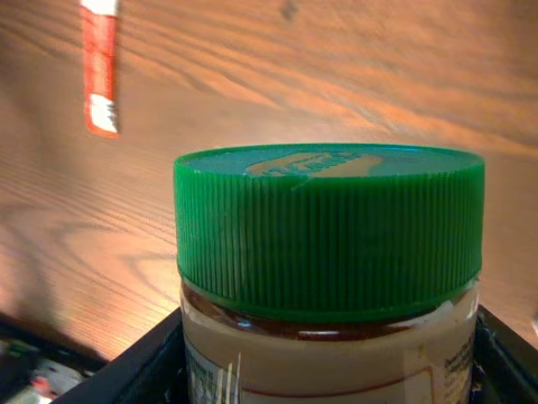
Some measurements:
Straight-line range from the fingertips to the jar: five centimetres.
